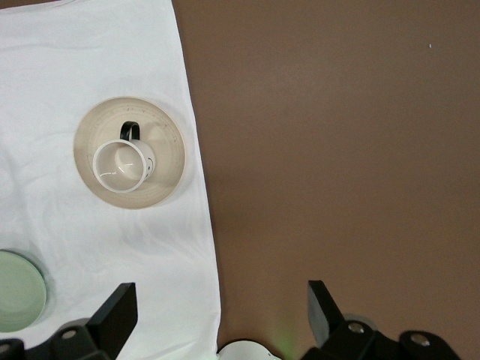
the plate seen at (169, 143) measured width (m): 0.226
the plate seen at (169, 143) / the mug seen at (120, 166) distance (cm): 11.3
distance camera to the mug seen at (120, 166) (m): 0.598
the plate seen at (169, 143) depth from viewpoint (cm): 58.8
